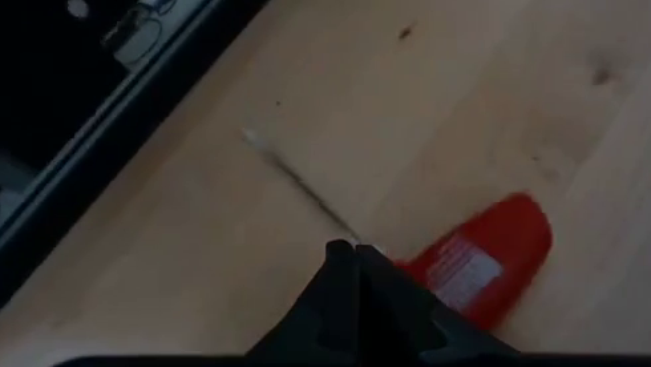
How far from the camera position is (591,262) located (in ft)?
0.349

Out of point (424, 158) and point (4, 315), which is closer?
point (424, 158)

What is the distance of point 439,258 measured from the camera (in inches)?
4.24

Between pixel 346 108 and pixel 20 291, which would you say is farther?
pixel 20 291

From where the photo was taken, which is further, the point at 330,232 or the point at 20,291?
the point at 20,291

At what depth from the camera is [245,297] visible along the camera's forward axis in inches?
5.57

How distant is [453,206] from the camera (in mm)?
128

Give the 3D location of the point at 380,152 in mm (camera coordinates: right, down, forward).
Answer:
(19, -11, 149)

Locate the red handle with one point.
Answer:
[428,278]

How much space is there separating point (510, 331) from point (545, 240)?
24 millimetres

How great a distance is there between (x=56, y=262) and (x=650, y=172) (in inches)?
8.86

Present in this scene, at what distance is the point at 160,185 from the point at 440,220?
123mm

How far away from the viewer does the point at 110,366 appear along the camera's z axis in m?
0.034

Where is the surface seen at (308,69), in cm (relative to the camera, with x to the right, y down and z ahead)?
(-0.7, -4.9, 18.5)

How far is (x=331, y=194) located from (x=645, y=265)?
0.287 feet

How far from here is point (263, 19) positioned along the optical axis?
218mm

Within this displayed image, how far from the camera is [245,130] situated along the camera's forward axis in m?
0.183

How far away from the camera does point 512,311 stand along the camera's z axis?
0.352 ft
